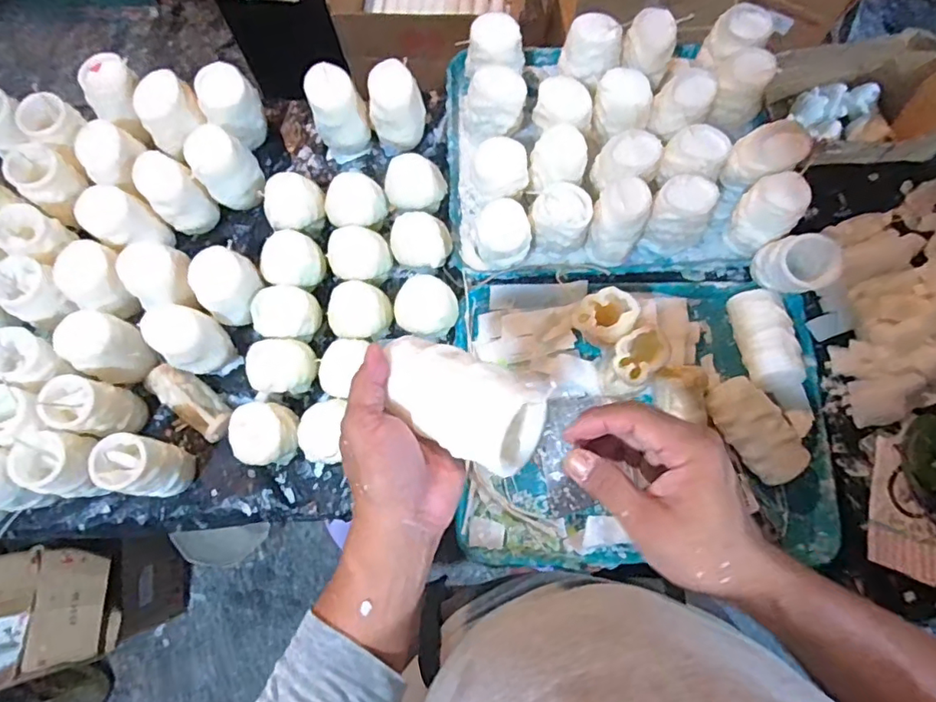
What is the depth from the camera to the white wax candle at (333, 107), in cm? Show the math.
Edges: (322, 62), (352, 159)
Actual size parallel to the image plane: about 13.7 cm
Size in pixels = sqrt((352 - 322)^2 + (159 - 62)^2) = 102 px
Focal length: about 550 px
Depth = focal length * actual size / size in pixels = 550 * 13.7 / 102 = 73.9 cm
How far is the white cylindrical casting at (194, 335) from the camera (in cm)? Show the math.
Edges: (142, 316), (234, 362)
Actual size parallel to the image plane: about 12.3 cm
Size in pixels = sqrt((234 - 142)^2 + (362 - 316)^2) = 103 px
Depth = focal length * actual size / size in pixels = 550 * 12.3 / 103 = 65.7 cm
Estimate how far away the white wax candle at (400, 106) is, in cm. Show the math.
Edges: (382, 61), (408, 151)
Actual size parallel to the image plane: about 12.5 cm
Size in pixels = sqrt((408 - 382)^2 + (151 - 61)^2) = 94 px
Depth = focal length * actual size / size in pixels = 550 * 12.5 / 94 = 73.1 cm
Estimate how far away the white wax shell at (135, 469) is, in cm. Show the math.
Edges: (88, 457), (195, 477)
Actual size parallel to the image plane: about 12.1 cm
Size in pixels = sqrt((195 - 88)^2 + (477 - 457)^2) = 109 px
Depth = focal length * actual size / size in pixels = 550 * 12.1 / 109 = 61.1 cm
